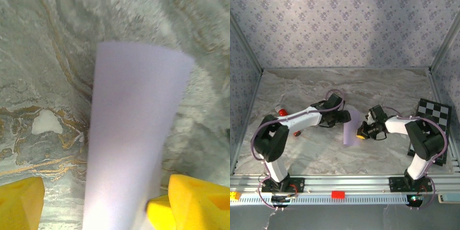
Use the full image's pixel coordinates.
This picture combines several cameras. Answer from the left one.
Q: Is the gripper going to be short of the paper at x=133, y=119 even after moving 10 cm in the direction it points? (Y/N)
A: N.
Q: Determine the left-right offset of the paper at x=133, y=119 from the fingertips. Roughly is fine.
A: 1 in right.
